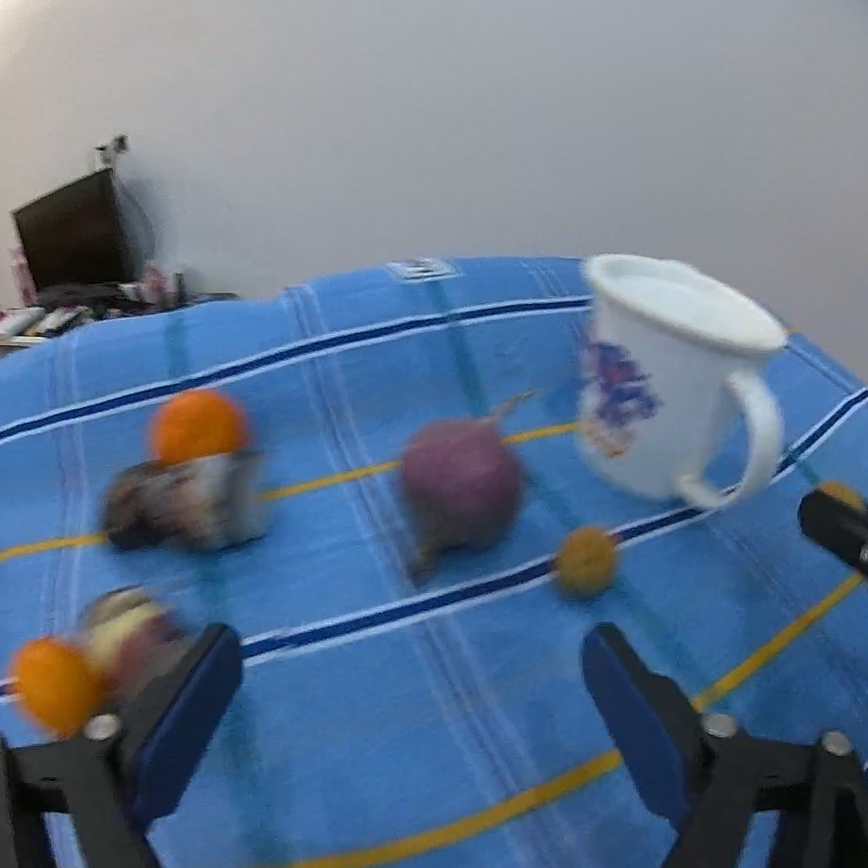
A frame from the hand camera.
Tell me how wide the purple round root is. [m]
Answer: ~0.048 m
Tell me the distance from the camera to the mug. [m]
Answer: ~0.164 m
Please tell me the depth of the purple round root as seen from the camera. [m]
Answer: ~0.162 m
